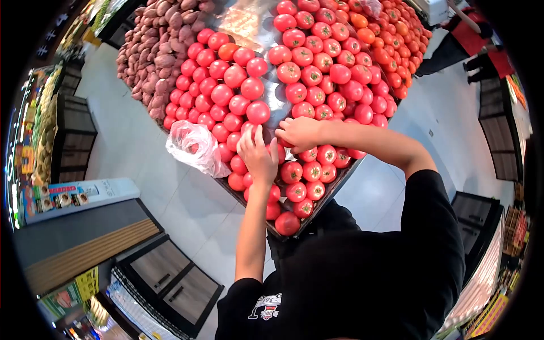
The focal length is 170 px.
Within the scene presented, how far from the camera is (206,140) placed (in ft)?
1.616

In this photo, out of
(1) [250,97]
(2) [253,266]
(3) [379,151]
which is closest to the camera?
(3) [379,151]

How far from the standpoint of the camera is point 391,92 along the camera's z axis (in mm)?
521

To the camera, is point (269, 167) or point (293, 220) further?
point (293, 220)

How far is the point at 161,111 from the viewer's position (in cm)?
62.3

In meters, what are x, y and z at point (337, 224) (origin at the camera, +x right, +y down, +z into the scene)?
(0.262, 0.184, 0.639)

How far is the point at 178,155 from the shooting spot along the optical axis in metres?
0.555

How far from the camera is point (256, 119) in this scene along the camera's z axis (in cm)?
48.2

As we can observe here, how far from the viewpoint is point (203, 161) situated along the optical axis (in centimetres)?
56.7

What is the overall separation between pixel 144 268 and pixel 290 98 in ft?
5.497

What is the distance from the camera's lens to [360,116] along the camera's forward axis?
48.6 centimetres

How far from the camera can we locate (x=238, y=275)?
40.6 cm

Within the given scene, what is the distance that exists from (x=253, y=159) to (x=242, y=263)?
11.07 inches

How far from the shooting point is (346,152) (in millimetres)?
581

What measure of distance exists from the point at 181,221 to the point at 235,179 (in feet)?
4.708

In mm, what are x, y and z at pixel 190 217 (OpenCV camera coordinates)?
(-838, 412, 1625)

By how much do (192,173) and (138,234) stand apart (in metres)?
0.855

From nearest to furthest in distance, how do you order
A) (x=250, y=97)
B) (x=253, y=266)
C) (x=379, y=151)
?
(x=379, y=151) → (x=253, y=266) → (x=250, y=97)

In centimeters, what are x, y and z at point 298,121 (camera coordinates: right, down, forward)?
(7.3, -15.2, 45.6)

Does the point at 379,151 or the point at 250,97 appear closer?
the point at 379,151

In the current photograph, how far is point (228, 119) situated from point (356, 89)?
0.416 m

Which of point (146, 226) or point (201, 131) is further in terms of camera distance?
point (146, 226)

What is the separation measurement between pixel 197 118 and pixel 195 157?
158 millimetres
